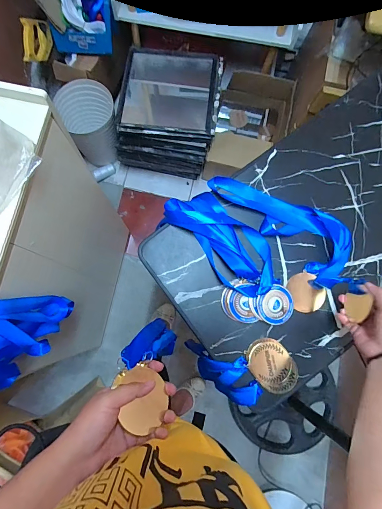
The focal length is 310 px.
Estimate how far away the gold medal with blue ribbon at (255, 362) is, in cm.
56.4
